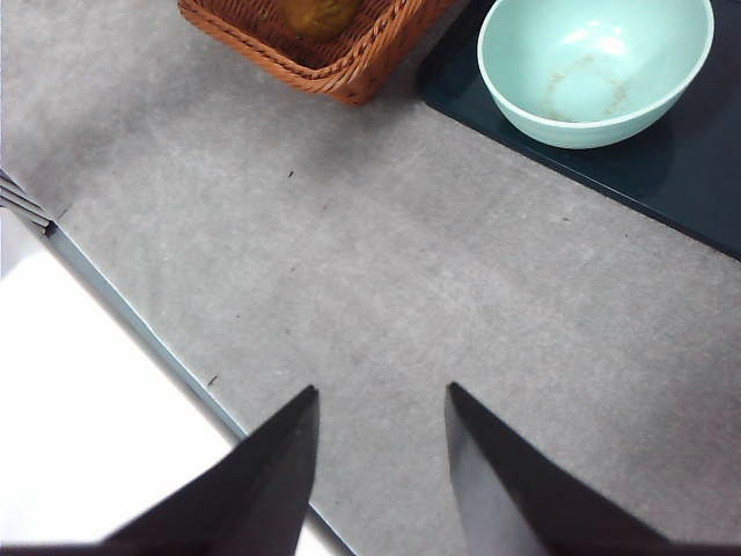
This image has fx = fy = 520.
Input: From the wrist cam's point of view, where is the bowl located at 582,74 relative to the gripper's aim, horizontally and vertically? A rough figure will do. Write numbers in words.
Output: Right: five inches, up: three inches
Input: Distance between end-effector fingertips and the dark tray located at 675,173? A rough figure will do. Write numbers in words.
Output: Ten inches
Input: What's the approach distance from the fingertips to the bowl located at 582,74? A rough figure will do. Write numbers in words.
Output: Ten inches
